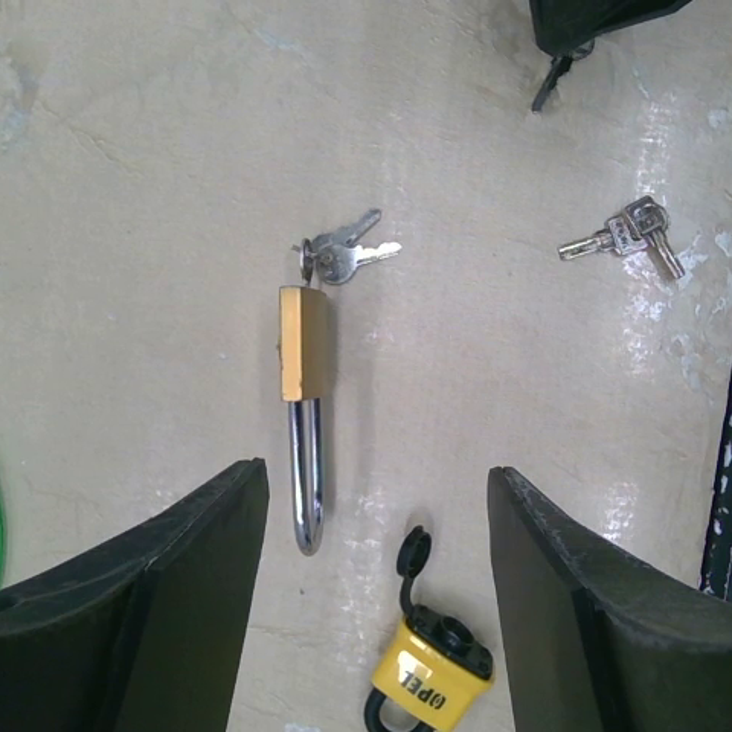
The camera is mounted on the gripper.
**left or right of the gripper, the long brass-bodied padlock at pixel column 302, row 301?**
left

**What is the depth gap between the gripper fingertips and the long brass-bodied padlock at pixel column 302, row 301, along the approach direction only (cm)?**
approx. 11.1 centimeters

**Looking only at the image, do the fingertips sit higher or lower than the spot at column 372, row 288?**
lower

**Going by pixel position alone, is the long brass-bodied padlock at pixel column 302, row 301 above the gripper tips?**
yes

